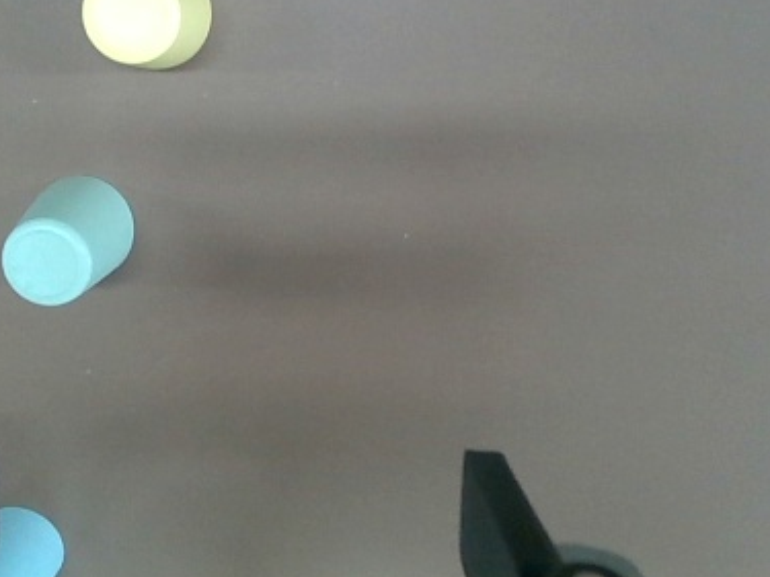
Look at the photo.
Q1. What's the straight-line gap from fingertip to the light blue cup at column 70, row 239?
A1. 34.3 cm

